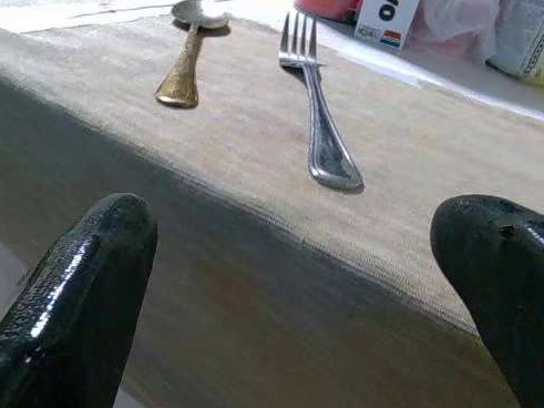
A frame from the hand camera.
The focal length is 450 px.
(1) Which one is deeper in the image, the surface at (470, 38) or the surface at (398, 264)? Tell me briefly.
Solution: The surface at (470, 38) is the farther one.
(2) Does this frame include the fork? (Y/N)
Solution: Y
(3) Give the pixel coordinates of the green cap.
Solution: The camera can't see the green cap from here.
